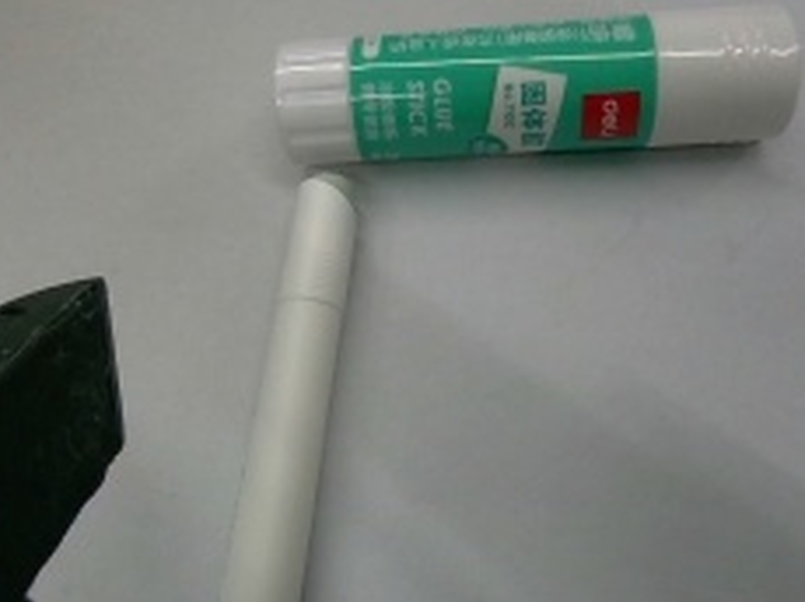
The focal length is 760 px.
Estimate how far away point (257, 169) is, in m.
0.166
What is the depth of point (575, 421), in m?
0.133
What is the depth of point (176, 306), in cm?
15.3
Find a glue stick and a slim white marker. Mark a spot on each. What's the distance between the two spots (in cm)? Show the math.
Glue stick: at (659, 78), depth ≈ 13.8 cm
Slim white marker: at (260, 589), depth ≈ 11.7 cm
Difference in the image plane ≈ 10.8 cm
Depth difference = 13.8 - 11.7 = 2.1 cm
Total distance = √(difference in the image plane² + depth difference²) = √(10.8² + 2.1²) = 11.0 cm
